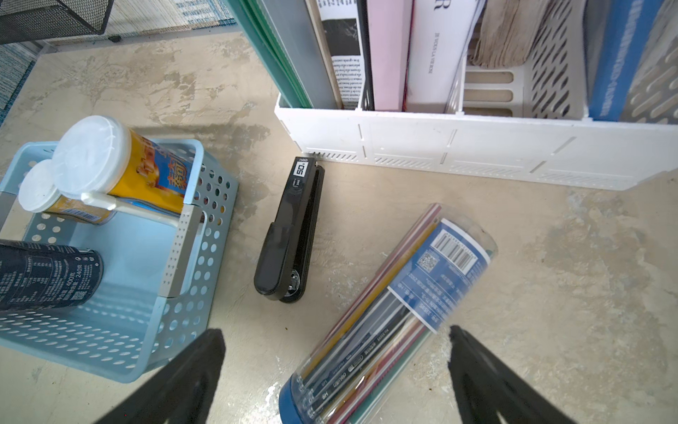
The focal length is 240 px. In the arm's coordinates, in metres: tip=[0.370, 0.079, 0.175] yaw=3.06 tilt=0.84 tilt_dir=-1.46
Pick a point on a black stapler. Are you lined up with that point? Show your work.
Black stapler: pixel (290, 235)
Where the gripper would land if lowered vertically: (363, 325)
Gap right in the picture ≈ -0.068 m
Gap up in the picture ≈ 0.073 m
Picture right, in the arm's axes = (cos(yaw), sin(yaw)) = (cos(3.06), sin(3.06)) = (-0.997, 0.082)
Picture up, in the arm's axes = (-sin(yaw), cos(yaw)) = (-0.082, -0.997)
Move = gap right · picture right + gap up · picture up = -0.068 · (-0.997, 0.082) + 0.073 · (-0.082, -0.997) = (0.062, -0.078) m
Goal = tip + move = (0.370, 0.079) + (0.062, -0.078) = (0.432, 0.001) m
Distance to move = √(0.062² + (-0.078)²) = 0.100 m
Lined up (within 0.02 m)? 0.100 ≥ 0.02, so no
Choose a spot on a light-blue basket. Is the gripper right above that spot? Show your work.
Light-blue basket: pixel (110, 331)
Where the gripper would land if lowered vertically: (363, 325)
Gap right in the picture ≈ -0.309 m
Gap up in the picture ≈ -0.016 m
Picture right, in the arm's axes = (cos(yaw), sin(yaw)) = (cos(3.06), sin(3.06)) = (-0.997, 0.082)
Picture up, in the arm's axes = (-sin(yaw), cos(yaw)) = (-0.082, -0.997)
Move = gap right · picture right + gap up · picture up = -0.309 · (-0.997, 0.082) + (-0.016) · (-0.082, -0.997) = (0.309, -0.009) m
Goal = tip + move = (0.370, 0.079) + (0.309, -0.009) = (0.679, 0.070) m
Distance to move = √(0.309² + (-0.009)²) = 0.309 m
Lined up (within 0.02 m)? 0.309 ≥ 0.02, so no
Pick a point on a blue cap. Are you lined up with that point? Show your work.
Blue cap: pixel (291, 406)
Where the gripper would land if lowered vertically: (363, 325)
Gap right in the picture ≈ -0.057 m
Gap up in the picture ≈ -0.055 m
Picture right, in the arm's axes = (cos(yaw), sin(yaw)) = (cos(3.06), sin(3.06)) = (-0.997, 0.082)
Picture up, in the arm's axes = (-sin(yaw), cos(yaw)) = (-0.082, -0.997)
Move = gap right · picture right + gap up · picture up = -0.057 · (-0.997, 0.082) + (-0.055) · (-0.082, -0.997) = (0.061, 0.050) m
Goal = tip + move = (0.370, 0.079) + (0.061, 0.050) = (0.431, 0.129) m
Distance to move = √(0.061² + 0.050²) = 0.079 m
Lined up (within 0.02 m)? 0.079 ≥ 0.02, so no
